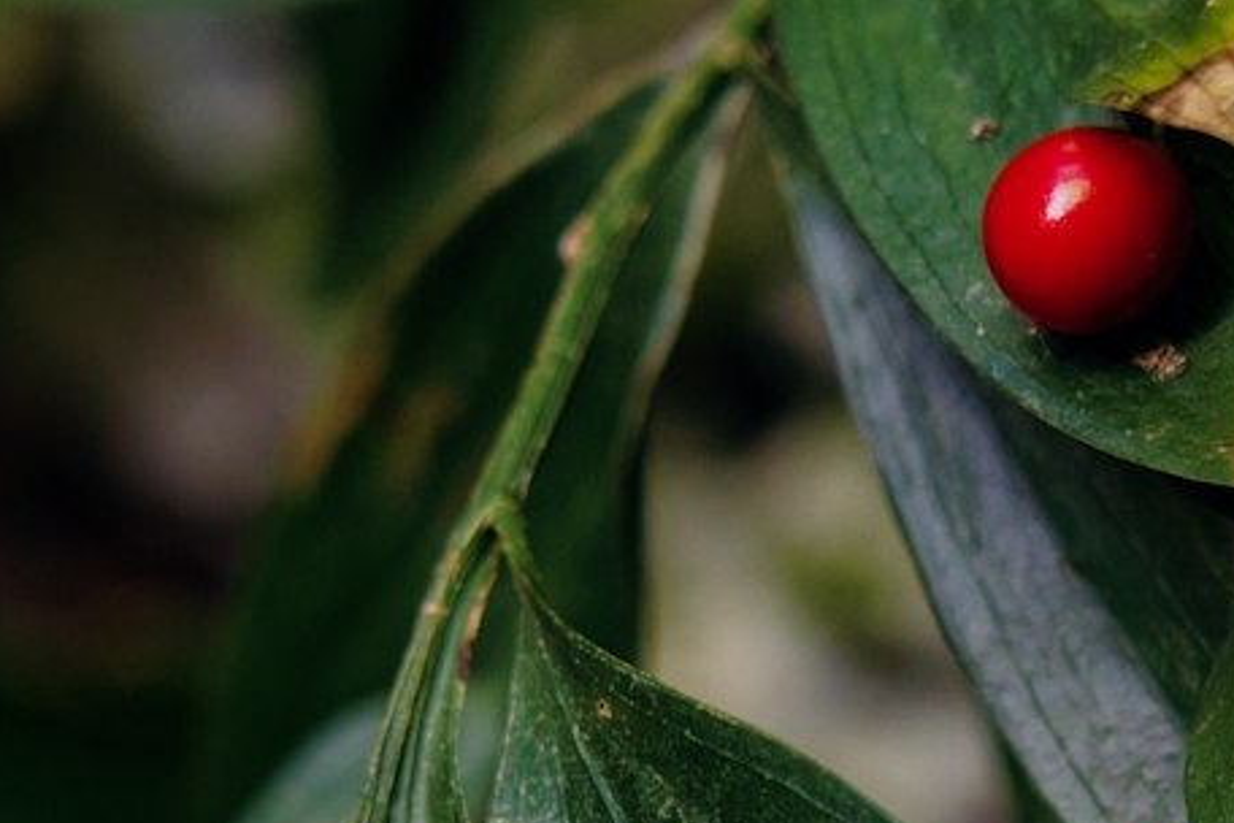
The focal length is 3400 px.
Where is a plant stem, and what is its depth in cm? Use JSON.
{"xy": [604, 263], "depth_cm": 19.7}
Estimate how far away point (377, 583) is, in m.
0.233
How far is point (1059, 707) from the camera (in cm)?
18.1
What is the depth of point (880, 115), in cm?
18.4
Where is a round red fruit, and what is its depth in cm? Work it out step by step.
Position in the image: (1089, 228)
Endpoints: (994, 274), (1183, 180)
Apparent span = sqrt((1183 - 994)**2 + (274 - 180)**2) = 211 px
Actual span ~ 1.0 cm
Distance = focal length * actual span / apparent span = 3400 * 1.0 / 211 = 16.1 cm
